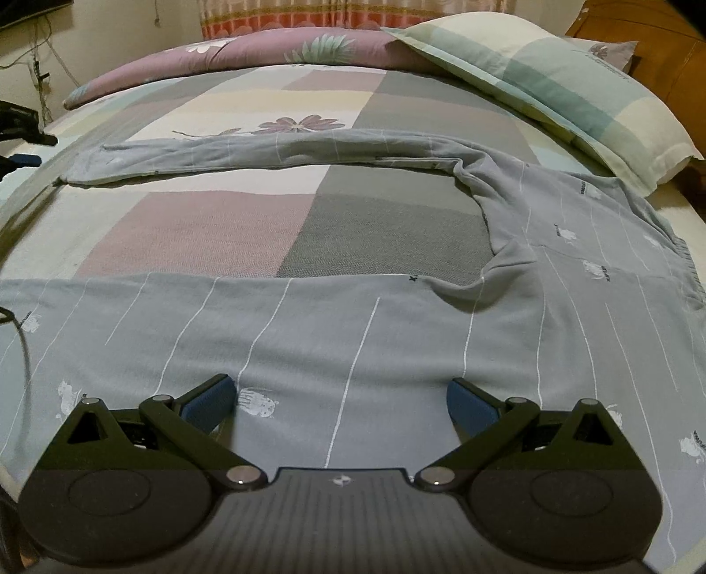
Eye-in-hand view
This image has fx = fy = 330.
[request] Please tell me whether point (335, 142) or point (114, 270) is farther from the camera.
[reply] Point (335, 142)
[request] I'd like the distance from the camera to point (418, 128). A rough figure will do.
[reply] Approximately 38 cm
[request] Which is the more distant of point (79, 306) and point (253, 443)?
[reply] Point (79, 306)
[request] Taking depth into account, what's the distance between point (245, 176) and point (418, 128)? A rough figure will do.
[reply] Approximately 24 cm
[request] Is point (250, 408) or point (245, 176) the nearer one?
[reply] Point (250, 408)
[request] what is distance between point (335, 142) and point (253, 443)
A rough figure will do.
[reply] Approximately 26 cm
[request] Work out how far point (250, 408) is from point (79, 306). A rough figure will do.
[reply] Approximately 16 cm
